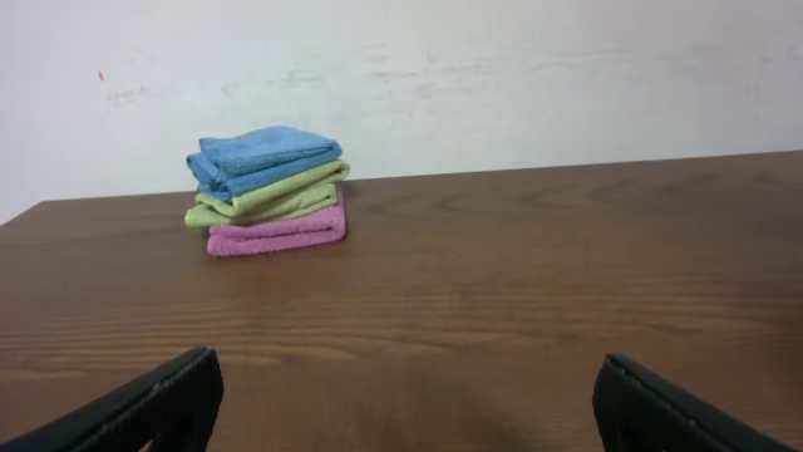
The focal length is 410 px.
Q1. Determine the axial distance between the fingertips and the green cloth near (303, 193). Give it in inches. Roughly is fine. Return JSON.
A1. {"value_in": 15}

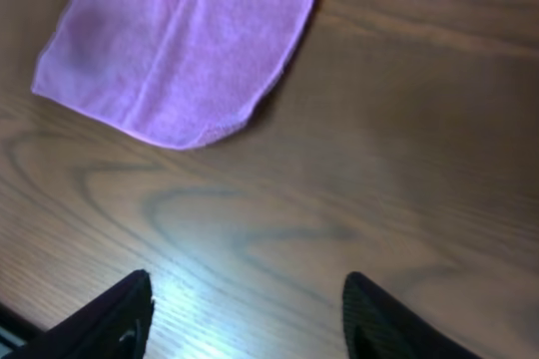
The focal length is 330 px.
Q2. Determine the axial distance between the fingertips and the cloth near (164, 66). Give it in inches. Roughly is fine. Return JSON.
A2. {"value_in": 11}

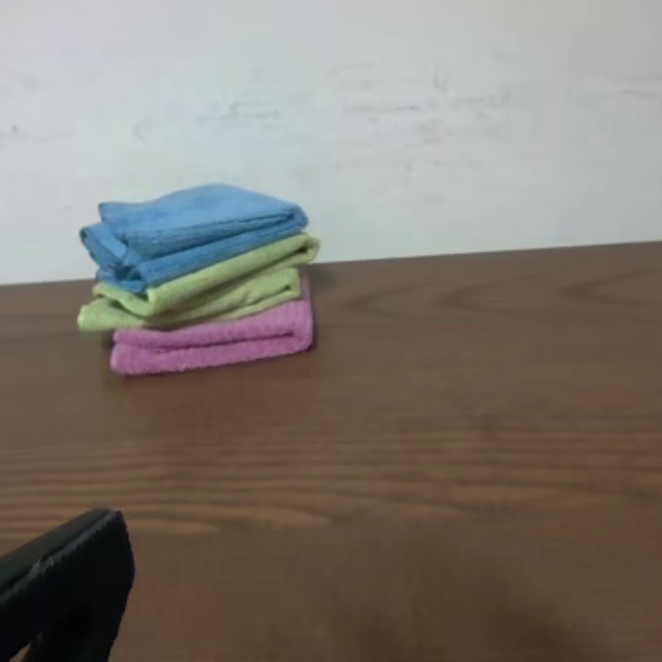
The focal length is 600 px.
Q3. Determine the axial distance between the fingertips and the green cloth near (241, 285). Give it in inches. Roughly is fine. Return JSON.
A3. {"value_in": 15}

